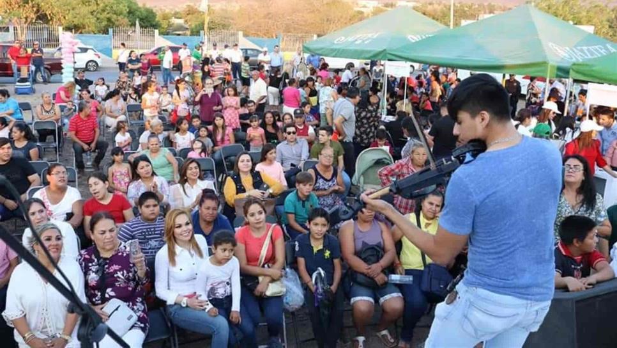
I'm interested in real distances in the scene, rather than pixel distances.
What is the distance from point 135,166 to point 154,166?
0.84 meters

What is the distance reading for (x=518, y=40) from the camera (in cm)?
754

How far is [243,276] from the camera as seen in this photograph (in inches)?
184

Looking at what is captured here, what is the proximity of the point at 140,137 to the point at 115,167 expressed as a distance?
1.85 meters

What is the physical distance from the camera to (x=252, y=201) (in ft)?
15.9

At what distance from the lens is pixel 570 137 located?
328 inches

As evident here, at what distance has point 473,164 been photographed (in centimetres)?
208

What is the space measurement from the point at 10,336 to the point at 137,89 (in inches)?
400

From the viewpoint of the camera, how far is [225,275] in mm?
4367

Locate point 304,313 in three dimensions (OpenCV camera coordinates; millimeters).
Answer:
(-36, 1215, 5172)

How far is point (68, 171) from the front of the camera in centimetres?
702

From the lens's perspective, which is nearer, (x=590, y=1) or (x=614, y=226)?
(x=614, y=226)

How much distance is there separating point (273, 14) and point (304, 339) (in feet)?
197

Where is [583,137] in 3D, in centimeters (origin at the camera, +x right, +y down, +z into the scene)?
(315, -42, 680)

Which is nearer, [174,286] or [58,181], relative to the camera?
[174,286]

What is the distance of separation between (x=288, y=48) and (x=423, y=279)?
123ft

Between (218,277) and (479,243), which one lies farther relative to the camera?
(218,277)

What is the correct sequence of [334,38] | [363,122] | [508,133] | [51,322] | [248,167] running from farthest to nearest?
[334,38]
[363,122]
[248,167]
[51,322]
[508,133]

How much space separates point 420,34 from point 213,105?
4.09m

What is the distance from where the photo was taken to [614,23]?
5156cm

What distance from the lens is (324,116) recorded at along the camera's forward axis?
37.7 feet

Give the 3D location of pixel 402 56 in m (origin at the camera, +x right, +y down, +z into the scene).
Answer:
(1.48, -1.86, 9.41)

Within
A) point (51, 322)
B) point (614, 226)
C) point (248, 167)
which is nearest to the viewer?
point (51, 322)
